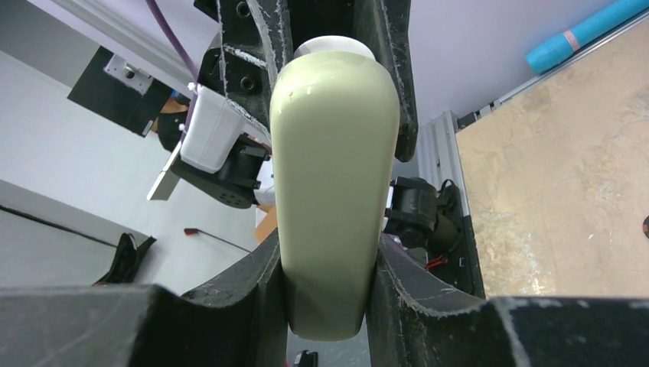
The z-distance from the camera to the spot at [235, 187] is 0.477 m.
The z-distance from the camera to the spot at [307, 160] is 0.073 m.
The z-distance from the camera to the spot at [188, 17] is 0.591 m.
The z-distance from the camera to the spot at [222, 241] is 2.724 m.
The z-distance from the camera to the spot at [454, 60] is 0.610 m.
